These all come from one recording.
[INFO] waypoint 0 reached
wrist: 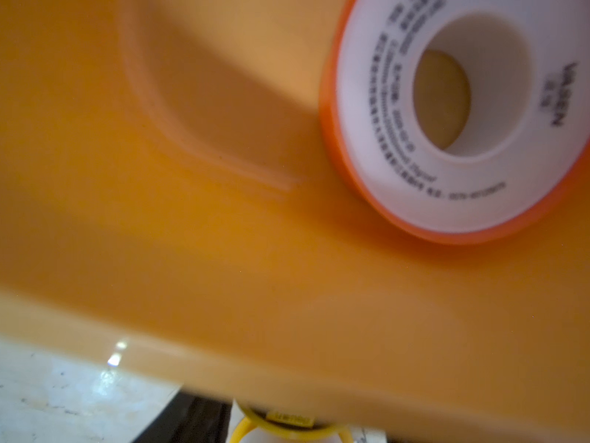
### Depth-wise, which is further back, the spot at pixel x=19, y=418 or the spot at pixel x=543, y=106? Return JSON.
{"result": "spot at pixel x=19, y=418"}

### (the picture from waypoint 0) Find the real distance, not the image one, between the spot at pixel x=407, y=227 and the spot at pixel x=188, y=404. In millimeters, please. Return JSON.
{"result_mm": 73}

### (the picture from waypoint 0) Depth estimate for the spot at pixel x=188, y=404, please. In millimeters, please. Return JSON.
{"result_mm": 68}

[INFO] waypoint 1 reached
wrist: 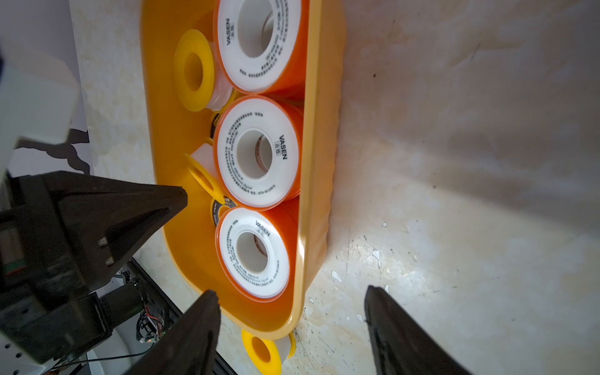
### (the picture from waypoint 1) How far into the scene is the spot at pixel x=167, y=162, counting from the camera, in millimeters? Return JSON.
{"result_mm": 203}

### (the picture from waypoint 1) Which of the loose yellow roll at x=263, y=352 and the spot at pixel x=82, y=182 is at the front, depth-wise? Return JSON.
{"result": "spot at pixel x=82, y=182"}

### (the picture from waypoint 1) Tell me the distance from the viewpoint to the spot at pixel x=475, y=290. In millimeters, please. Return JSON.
{"result_mm": 131}

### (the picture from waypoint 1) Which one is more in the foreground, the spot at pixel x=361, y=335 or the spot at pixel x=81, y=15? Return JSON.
{"result": "spot at pixel x=361, y=335"}

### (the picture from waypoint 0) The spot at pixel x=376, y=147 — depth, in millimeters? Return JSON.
{"result_mm": 62}

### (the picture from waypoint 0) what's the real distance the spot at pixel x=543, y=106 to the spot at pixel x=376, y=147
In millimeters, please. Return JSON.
{"result_mm": 44}

